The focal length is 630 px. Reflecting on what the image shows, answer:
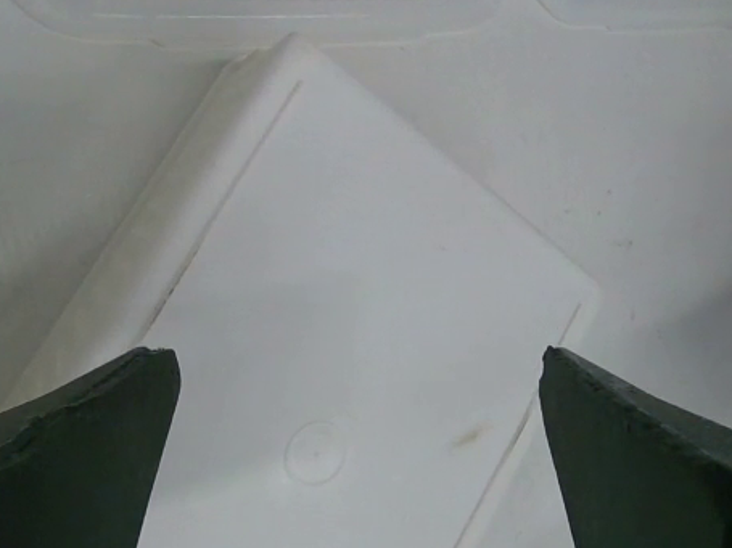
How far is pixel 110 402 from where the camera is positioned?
112 millimetres

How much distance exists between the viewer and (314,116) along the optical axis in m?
0.22

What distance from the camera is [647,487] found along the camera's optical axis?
3.69 inches

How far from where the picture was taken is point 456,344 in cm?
25.5

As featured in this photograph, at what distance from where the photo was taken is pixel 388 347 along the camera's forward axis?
0.24 m

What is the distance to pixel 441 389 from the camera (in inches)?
10.06

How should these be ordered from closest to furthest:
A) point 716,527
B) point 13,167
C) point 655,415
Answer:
point 716,527, point 655,415, point 13,167

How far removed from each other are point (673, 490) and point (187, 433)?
167 mm

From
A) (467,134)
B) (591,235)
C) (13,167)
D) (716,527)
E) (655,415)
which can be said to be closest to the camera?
(716,527)

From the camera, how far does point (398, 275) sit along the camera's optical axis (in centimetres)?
23.7

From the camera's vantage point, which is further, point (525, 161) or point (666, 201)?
point (666, 201)

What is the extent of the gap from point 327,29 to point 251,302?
0.549ft

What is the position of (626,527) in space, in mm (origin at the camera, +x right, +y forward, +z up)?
(42, 101, -41)

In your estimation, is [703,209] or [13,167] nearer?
[13,167]

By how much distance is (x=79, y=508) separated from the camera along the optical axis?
100 mm

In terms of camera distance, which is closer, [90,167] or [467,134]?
[90,167]

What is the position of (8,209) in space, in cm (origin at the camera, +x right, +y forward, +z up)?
(-15.0, 26.1, 2.7)

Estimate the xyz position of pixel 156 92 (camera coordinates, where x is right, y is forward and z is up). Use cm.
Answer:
(-9.5, 28.5, 8.2)

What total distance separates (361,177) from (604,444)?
142 mm

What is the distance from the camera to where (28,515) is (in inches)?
3.35

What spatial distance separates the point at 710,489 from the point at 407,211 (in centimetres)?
16.9

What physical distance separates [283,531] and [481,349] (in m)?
0.11
